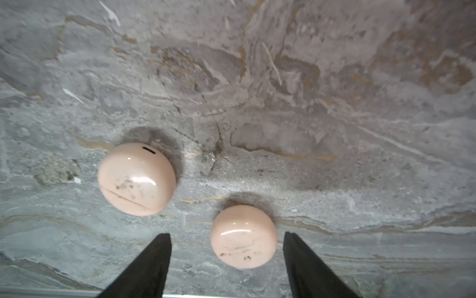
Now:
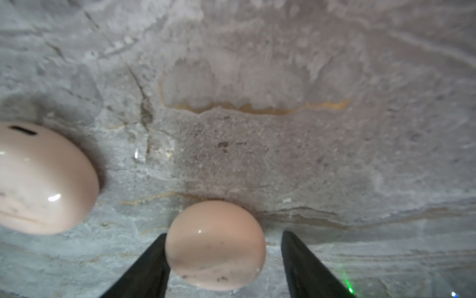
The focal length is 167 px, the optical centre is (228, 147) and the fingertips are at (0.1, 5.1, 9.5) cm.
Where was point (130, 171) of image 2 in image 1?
[195, 180]
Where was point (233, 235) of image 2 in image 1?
[259, 229]
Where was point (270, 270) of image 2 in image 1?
[275, 263]
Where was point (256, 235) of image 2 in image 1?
[272, 232]
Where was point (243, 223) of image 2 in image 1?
[265, 222]
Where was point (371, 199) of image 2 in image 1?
[347, 215]
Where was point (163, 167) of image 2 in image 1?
[218, 179]
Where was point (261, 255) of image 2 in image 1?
[274, 246]
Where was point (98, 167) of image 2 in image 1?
[176, 175]
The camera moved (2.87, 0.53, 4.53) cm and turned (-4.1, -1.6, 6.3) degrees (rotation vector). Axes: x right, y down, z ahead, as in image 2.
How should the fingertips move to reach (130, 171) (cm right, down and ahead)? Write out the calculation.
Match in image 1: (195, 180)
Lens distortion: small
Without the rotation = (195, 180) rotated by (4.1, 1.6, -6.3) degrees = (203, 171)
Shift in x = 203 - 130 = 73 px
Pixels from centre = 203 - 228 = -25 px
Depth = (focal length × move right - pixels from centre × move ahead) / shift = (167 × 2.87 - (-25) × 4.53) / 73 = (479.29 - (-113.25)) / 73 = 592.54 / 73 = 8.1 cm
Right of the camera = (x - centre x) × depth / focal length = (130 - 228) × 8.1 / 167 = -4.8 cm
Down from the camera = (y - centre y) × depth / focal length = (171 - 147) × 8.1 / 167 = 1.2 cm
From the fingertips = (right, down, depth) - fingertips = (-4.8, 1.2, 8.1) - (0.1, 5.1, 9.5) = (-4.9, -3.9, -1.4) cm
Would the fingertips close on that exact spot? no
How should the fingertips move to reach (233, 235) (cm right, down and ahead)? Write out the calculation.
Match in image 1: (259, 229)
Lens distortion: small
Without the rotation = (259, 229) rotated by (4.1, 1.6, -6.3) degrees = (271, 211)
Shift in x = 271 - 233 = 38 px
Pixels from centre = 271 - 228 = 43 px
Depth = (focal length × move right - pixels from centre × move ahead) / shift = (167 × 2.87 - 43 × 4.53) / 38 = (479.29 - 194.79) / 38 = 284.5 / 38 = 7.5 cm
Right of the camera ≈ 0.2 cm
Down from the camera ≈ 3.7 cm
From the fingertips = (right, down, depth) - fingertips = (0.2, 3.7, 7.5) - (0.1, 5.1, 9.5) = (0.1, -1.4, -2.0) cm
Would the fingertips close on that exact spot? no
